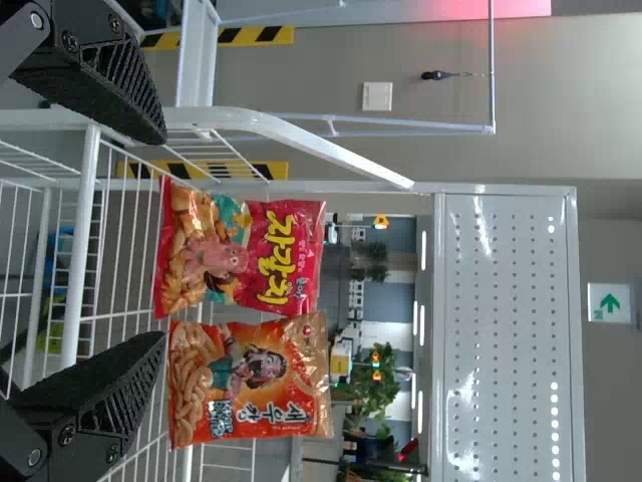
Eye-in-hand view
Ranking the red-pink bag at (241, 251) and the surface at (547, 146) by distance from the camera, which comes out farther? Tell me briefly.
That would be the surface at (547, 146).
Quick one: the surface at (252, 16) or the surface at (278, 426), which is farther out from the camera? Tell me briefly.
The surface at (252, 16), I'd say.
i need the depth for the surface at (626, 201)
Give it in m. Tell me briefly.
Maybe 1.75 m.
